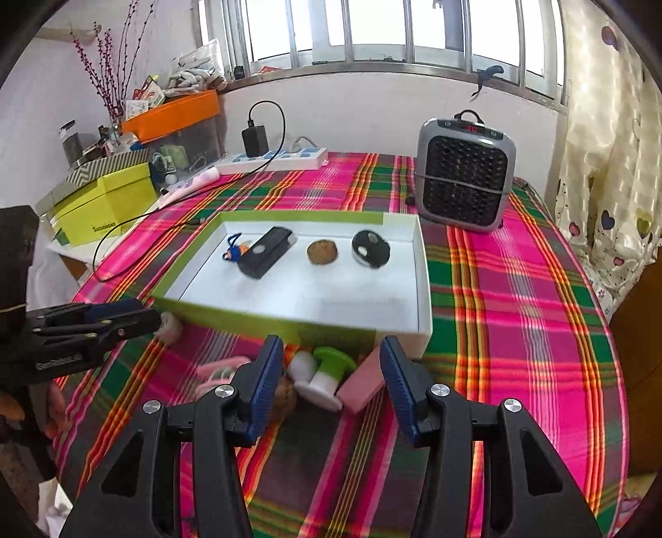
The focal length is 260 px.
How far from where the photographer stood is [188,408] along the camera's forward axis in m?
0.067

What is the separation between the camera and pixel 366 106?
49.8 centimetres

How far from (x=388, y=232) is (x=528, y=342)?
18.6 centimetres

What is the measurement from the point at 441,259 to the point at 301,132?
1.712ft

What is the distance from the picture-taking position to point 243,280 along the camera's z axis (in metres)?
0.252

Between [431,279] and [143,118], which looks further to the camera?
[143,118]

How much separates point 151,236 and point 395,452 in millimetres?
447

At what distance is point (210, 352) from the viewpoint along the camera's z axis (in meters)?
0.194

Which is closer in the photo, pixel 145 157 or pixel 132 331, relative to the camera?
pixel 132 331

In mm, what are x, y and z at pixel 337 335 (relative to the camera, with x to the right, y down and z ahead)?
(6, 39, 170)

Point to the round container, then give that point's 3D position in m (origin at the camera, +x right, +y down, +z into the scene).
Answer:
(170, 327), at (-0.142, 0.045, 0.193)

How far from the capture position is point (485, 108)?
405 millimetres

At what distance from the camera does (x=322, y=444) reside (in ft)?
0.456

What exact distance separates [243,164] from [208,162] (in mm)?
211

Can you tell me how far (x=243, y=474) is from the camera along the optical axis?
124mm

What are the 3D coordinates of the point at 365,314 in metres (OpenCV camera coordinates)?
(0.030, 0.031, 0.211)

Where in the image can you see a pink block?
[362,391]

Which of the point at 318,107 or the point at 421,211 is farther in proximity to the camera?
the point at 318,107

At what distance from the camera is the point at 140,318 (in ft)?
0.486
